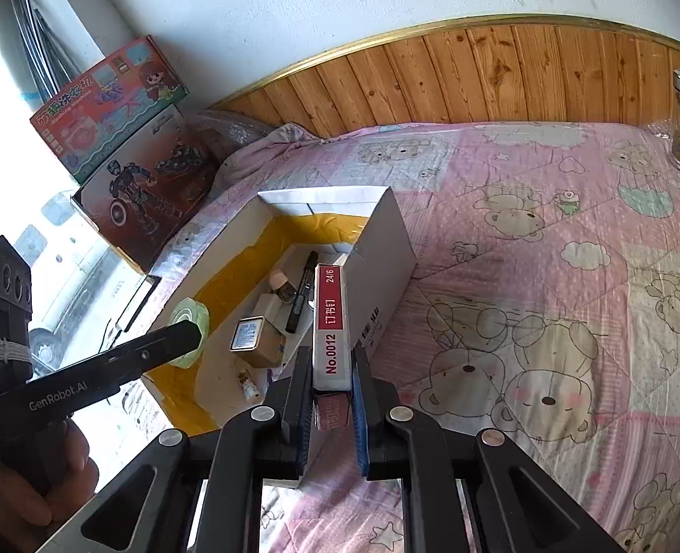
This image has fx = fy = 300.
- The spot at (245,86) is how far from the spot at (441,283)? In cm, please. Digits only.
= 77.4
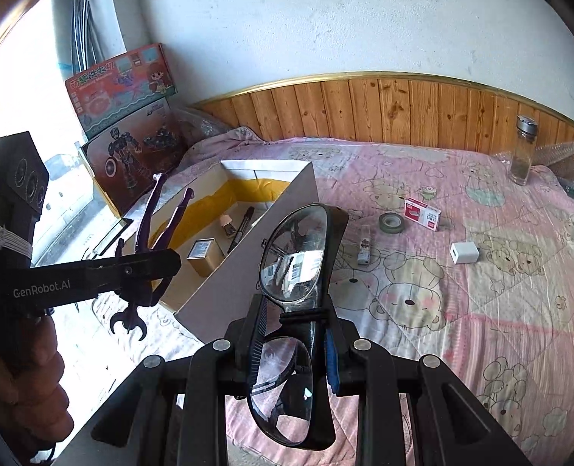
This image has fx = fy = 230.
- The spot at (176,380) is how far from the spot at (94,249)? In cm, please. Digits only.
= 84.2
